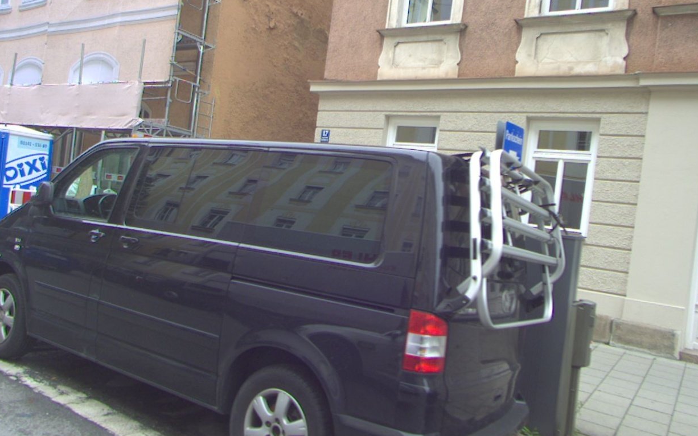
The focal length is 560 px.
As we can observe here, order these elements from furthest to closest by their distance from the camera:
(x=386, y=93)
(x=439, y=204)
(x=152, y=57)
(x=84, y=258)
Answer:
(x=152, y=57) > (x=386, y=93) > (x=84, y=258) > (x=439, y=204)

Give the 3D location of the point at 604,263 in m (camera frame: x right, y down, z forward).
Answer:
(3.78, 0.64, 8.37)

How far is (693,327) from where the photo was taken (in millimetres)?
7919

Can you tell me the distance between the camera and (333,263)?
3.02 metres

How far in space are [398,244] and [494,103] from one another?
7208 mm

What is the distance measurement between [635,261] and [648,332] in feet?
3.19

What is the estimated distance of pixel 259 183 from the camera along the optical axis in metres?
3.41

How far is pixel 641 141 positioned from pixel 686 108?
69 centimetres

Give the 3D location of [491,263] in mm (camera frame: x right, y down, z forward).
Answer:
(670, 209, 2668)

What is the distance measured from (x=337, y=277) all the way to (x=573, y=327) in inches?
92.1

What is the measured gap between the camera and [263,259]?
3.14m

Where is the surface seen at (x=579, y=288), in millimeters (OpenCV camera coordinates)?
(1800, 527, 4427)

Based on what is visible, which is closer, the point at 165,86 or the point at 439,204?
the point at 439,204

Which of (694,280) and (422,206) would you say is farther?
(694,280)

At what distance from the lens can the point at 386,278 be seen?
2772 mm

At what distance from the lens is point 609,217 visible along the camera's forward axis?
8364mm

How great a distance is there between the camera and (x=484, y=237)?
2.73 meters

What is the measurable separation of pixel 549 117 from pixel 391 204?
22.7 ft

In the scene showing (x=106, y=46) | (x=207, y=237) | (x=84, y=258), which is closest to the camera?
(x=207, y=237)

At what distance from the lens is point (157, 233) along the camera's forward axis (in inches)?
147

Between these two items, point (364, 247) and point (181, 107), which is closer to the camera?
point (364, 247)

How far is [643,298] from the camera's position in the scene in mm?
8022

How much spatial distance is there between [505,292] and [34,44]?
15796 mm
